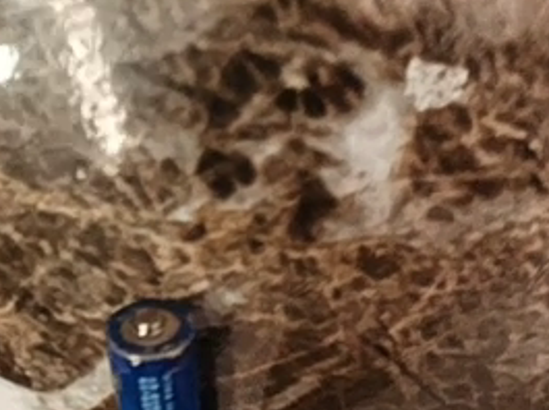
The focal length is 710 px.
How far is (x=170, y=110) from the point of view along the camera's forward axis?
0.226 feet

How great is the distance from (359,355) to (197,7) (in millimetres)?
45

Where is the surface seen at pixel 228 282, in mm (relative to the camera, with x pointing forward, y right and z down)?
(80, -5, 9)

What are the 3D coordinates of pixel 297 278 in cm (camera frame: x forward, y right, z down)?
(7.9, 0.3, 0.8)

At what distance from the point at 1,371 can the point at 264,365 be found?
0.123ft

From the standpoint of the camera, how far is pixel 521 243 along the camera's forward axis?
2.90 inches

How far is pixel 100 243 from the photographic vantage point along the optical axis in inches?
3.09

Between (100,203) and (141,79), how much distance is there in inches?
0.63

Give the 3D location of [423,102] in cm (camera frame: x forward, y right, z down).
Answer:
(6.6, 1.4, -0.9)

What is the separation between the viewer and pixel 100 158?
0.07m

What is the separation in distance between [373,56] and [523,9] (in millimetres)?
15

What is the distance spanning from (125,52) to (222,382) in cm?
4.4

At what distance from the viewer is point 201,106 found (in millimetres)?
68

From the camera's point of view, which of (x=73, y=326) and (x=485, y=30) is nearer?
(x=485, y=30)

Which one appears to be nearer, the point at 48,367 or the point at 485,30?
the point at 485,30

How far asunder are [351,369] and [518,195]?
3.0cm

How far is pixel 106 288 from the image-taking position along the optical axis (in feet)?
0.27

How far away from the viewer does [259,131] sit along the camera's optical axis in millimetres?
69

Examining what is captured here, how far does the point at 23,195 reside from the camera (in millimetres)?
76

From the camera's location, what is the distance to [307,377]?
0.09m
